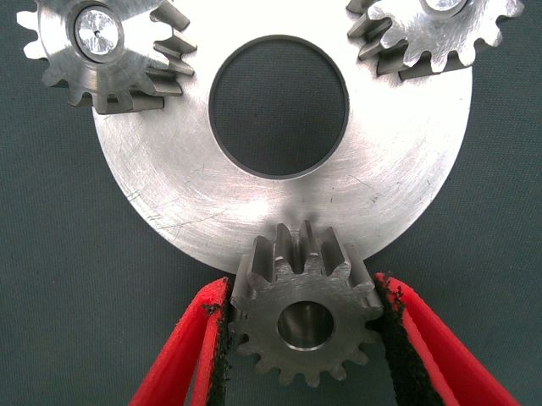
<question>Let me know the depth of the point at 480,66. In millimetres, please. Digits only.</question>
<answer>118</answer>
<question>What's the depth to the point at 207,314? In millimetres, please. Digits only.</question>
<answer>78</answer>
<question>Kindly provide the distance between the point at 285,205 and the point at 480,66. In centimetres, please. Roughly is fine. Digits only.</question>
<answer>9</answer>
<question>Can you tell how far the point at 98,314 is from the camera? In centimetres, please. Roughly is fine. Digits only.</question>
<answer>15</answer>
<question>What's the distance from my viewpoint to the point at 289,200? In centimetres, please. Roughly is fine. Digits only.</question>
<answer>13</answer>
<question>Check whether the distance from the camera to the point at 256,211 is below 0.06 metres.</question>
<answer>No</answer>
